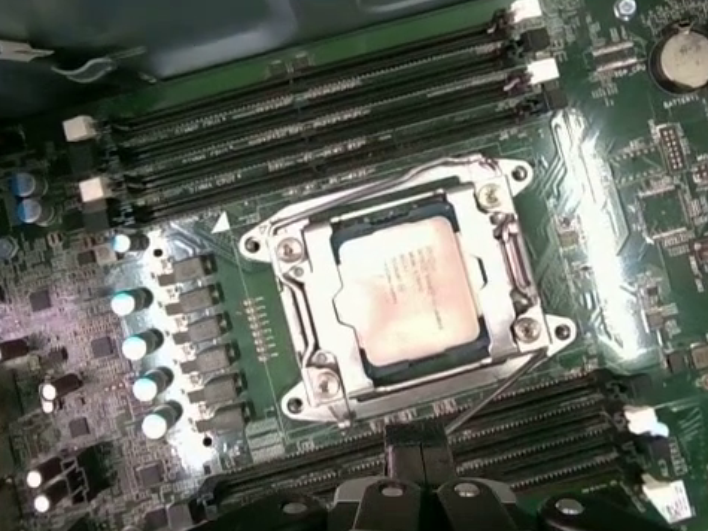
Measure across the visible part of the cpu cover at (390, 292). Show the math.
Actual span: about 8.2 cm
Endpoints: (288, 321), (526, 255)
Apparent span = sqrt((526 - 288)^2 + (321 - 255)^2) = 247 px
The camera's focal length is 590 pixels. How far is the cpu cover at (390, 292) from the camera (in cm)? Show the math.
Depth = focal length * actual span / apparent span = 590 * 8.2 / 247 = 19.6 cm
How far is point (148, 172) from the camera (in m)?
0.199
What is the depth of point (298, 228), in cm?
19.9
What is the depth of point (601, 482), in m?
0.195
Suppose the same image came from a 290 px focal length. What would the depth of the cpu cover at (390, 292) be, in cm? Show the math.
Depth = focal length * actual span / apparent span = 290 * 8.2 / 247 = 9.6 cm
